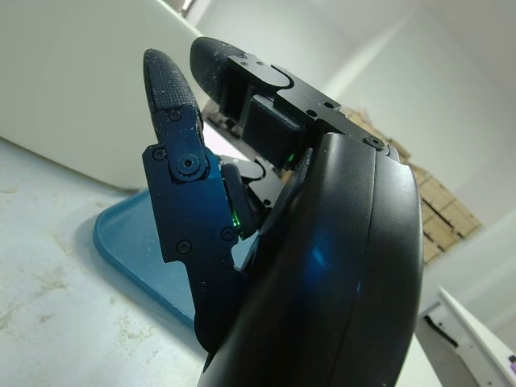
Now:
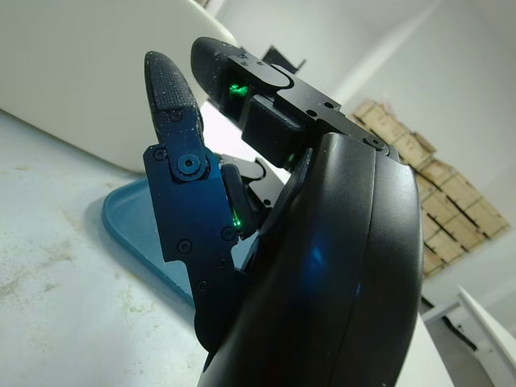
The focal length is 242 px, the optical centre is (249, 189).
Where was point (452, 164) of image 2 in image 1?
[426, 169]
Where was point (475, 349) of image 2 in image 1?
[456, 345]
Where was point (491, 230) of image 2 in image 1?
[465, 230]
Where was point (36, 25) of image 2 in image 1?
[24, 43]
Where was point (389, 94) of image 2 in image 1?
[365, 103]
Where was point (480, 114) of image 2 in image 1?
[450, 121]
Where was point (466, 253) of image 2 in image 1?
[442, 253]
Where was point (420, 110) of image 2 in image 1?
[395, 117]
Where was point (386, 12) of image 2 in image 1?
[361, 25]
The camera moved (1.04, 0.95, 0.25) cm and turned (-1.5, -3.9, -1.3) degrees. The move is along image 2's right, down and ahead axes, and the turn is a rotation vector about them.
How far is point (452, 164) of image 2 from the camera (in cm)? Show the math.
Match in image 1: (426, 169)
Lens distortion: small
Corrected for the turn = (426, 169) rotated by (1.5, 3.9, 1.3) degrees = (454, 166)
Shift in x = 454 - 452 = 2 px, too small to triangulate
Estimated depth ~ 275.9 cm
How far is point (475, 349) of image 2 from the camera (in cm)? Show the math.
Match in image 1: (456, 345)
Lens distortion: too large to triangulate
Estimated depth ~ 291.2 cm
